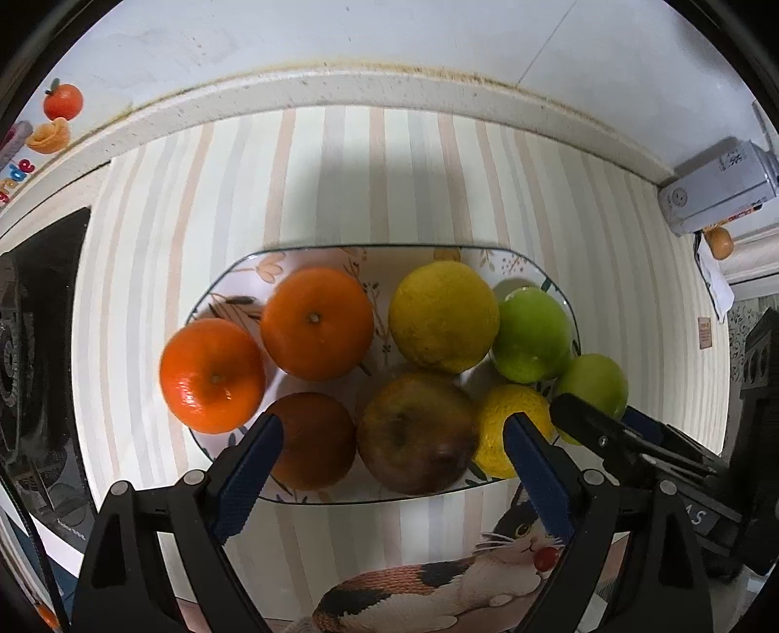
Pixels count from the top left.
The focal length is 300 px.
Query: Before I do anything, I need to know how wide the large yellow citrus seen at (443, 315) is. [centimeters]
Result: Just about 5.8 cm.
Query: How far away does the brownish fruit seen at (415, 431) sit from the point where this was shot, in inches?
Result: I'd estimate 5.0 in.
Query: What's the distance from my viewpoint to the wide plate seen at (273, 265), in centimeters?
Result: 17.4 cm or so.
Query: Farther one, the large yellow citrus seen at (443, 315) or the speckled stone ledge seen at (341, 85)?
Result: Looks like the speckled stone ledge.
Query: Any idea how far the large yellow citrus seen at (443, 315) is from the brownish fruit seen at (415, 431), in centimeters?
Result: About 5.5 cm, straight-line.
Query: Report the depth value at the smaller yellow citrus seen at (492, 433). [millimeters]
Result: Estimated at 151 mm.
